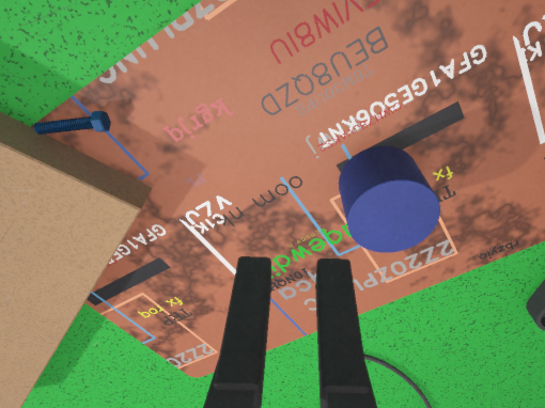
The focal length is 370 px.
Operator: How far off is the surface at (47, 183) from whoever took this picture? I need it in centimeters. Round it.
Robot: 18
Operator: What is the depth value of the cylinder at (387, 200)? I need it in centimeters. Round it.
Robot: 17
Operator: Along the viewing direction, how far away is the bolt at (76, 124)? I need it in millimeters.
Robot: 182
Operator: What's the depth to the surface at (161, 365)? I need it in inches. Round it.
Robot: 12
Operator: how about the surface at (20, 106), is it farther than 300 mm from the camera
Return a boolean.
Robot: False
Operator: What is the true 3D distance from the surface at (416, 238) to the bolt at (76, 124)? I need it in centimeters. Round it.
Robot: 18
